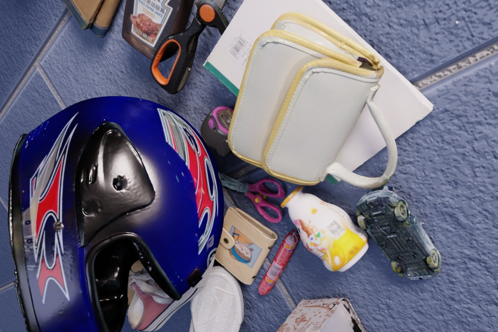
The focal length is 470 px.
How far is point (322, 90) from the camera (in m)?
0.44
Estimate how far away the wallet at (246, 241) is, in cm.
69.1
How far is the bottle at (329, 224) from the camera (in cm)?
55.4
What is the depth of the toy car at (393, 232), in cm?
51.2
